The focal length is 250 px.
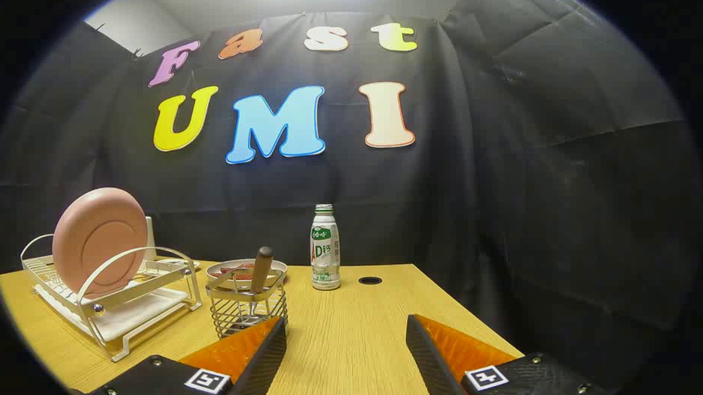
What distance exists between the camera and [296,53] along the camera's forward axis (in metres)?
0.840

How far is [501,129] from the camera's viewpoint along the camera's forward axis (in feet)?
2.064

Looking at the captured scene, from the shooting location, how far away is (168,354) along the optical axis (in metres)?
0.170

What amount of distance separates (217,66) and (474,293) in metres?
1.465

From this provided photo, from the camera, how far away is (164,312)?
0.871 ft

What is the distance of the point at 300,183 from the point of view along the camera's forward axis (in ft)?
2.559

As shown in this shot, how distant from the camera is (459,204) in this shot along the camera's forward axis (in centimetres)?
76.1

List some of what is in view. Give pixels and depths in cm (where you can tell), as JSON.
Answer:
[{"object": "brown wooden handle", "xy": [260, 274], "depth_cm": 20.6}, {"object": "white wire dish rack", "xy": [112, 308]}, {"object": "green label", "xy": [325, 247], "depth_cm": 50.1}, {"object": "round pink plate", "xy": [99, 241]}, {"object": "small metal wire basket", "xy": [248, 302]}]

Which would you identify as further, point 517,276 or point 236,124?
point 236,124

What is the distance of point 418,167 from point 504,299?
0.542 metres

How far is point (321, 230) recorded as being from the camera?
0.507 m

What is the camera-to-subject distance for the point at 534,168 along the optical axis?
517 mm

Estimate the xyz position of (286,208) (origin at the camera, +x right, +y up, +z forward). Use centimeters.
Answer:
(-20.7, -3.8, 76.8)

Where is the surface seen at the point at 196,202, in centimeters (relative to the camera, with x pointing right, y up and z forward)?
(-54.9, -0.6, 75.3)

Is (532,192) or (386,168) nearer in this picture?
(532,192)

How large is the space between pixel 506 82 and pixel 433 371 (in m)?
0.839

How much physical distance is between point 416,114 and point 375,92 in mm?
168

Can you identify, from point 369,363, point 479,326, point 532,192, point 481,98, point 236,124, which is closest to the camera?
point 369,363
